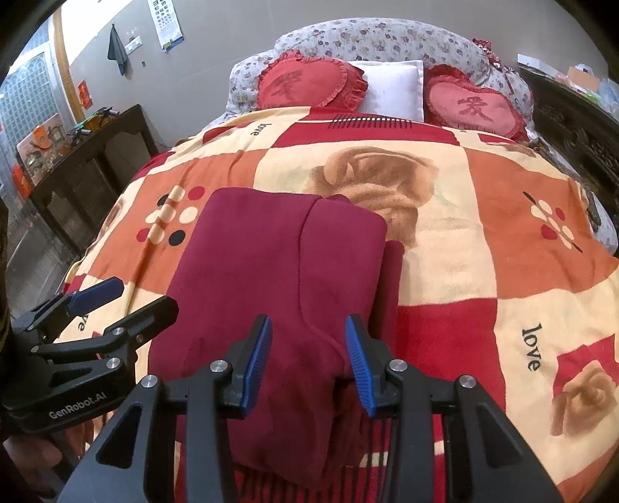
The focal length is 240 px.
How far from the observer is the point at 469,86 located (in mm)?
548

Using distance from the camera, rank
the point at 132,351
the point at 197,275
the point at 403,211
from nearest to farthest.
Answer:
the point at 132,351 < the point at 197,275 < the point at 403,211

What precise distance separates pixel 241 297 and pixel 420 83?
878mm

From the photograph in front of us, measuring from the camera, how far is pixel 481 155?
27.9cm

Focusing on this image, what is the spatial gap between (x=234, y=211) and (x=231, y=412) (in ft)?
0.686

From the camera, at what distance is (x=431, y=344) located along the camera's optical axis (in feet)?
0.582

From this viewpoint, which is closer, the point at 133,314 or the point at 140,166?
the point at 133,314

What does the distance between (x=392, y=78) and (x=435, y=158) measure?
55.9 centimetres

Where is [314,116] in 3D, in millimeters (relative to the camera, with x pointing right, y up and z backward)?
(9, 308, -447)

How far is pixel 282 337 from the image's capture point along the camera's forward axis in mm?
150

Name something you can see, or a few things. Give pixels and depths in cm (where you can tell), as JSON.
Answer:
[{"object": "dark wooden sideboard", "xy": [89, 166]}, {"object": "heart cushions", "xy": [309, 83], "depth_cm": 59.2}, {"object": "white pillow", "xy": [394, 87], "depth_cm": 58.8}]

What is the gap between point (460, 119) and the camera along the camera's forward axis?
567 mm

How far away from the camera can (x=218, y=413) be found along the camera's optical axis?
5.4 centimetres

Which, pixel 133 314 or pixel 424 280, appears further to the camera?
pixel 424 280

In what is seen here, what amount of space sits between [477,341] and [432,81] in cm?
88.9

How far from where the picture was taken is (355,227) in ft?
0.631

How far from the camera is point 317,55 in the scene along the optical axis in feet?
2.172

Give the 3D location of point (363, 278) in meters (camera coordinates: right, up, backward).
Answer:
(0.036, -0.013, -0.159)
